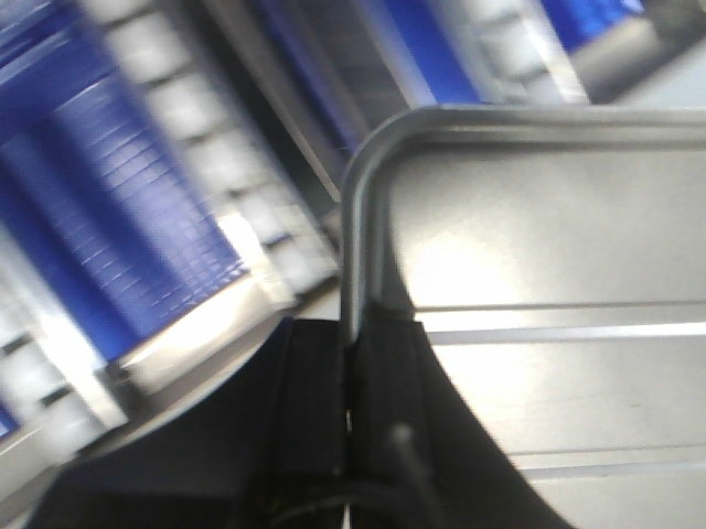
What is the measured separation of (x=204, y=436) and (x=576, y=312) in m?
0.10

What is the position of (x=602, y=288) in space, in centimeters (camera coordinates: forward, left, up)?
(13.7, -6.6, -1.2)

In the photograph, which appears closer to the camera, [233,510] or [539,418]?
[233,510]

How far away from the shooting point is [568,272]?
5.28 inches

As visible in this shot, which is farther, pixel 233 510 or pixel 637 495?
pixel 637 495

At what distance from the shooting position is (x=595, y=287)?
137 millimetres

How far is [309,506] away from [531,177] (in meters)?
0.09

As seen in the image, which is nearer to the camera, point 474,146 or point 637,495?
point 474,146

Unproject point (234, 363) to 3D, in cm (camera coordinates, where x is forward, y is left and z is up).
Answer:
(31.1, 6.0, -7.0)

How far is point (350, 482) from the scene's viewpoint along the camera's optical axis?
0.08 metres

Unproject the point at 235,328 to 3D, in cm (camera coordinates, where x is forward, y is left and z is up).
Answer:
(32.5, 6.2, -5.3)

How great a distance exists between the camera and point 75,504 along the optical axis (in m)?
0.05

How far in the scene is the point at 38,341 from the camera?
0.29 metres

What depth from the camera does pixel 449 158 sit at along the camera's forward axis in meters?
0.12

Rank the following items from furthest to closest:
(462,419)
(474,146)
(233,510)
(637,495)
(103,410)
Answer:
1. (103,410)
2. (637,495)
3. (474,146)
4. (462,419)
5. (233,510)

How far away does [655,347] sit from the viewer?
146mm

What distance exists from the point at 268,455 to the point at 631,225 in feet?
0.34

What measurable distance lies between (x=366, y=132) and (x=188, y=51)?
0.11 metres

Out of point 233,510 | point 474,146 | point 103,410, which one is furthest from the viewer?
point 103,410

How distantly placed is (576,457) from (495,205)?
8.5 cm

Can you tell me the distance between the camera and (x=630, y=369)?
147 mm

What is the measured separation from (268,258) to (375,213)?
0.19m

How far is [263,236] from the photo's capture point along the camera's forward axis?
300mm
